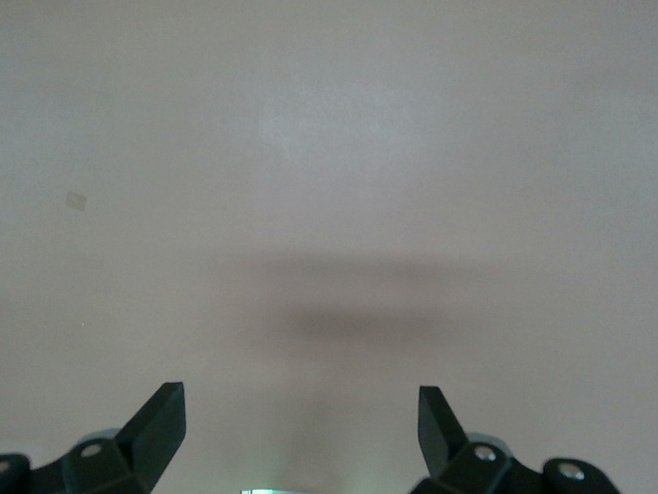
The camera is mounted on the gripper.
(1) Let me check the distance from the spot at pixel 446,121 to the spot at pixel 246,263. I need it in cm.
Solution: 35.4 centimetres.
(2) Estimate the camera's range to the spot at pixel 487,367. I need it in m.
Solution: 0.610 metres.
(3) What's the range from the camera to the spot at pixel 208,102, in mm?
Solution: 562 millimetres.
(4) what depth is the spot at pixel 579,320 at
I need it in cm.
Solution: 59.1 centimetres.
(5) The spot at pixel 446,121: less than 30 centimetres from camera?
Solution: No.
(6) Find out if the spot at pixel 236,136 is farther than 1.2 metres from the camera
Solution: No.
